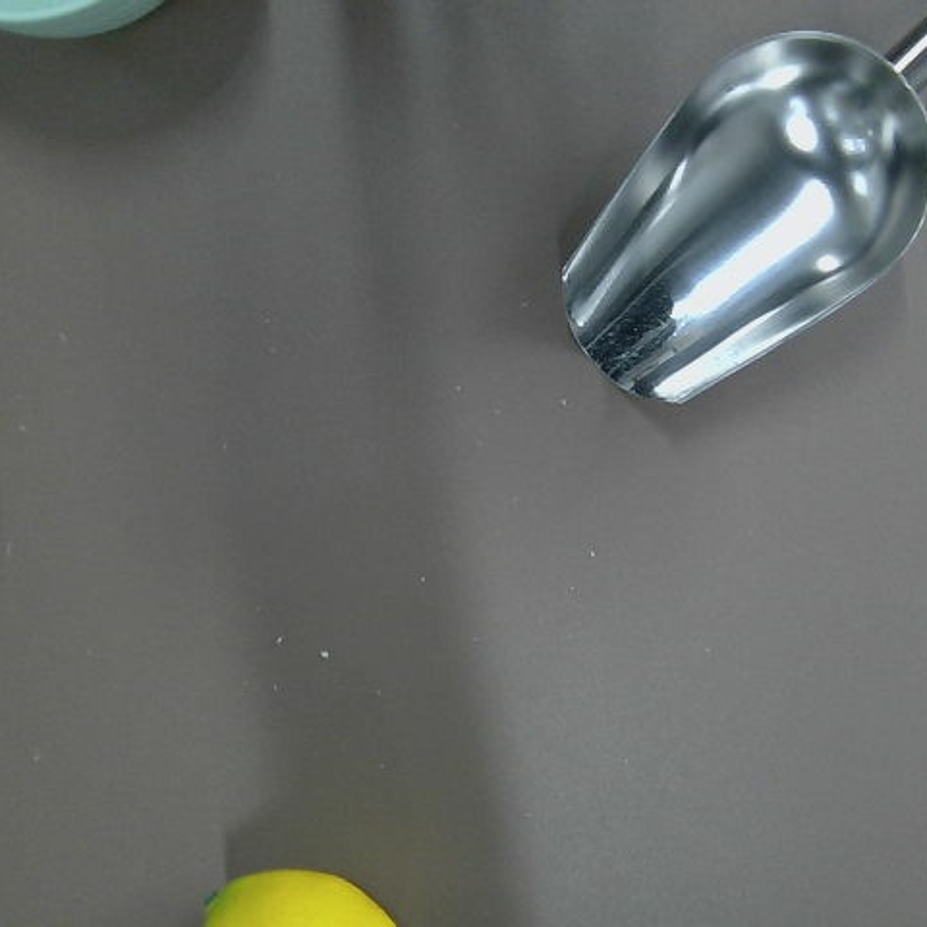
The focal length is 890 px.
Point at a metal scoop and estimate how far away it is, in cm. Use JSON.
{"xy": [761, 211], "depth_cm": 33.7}
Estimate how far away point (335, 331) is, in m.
0.367
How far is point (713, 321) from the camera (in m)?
0.343
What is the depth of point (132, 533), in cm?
37.0
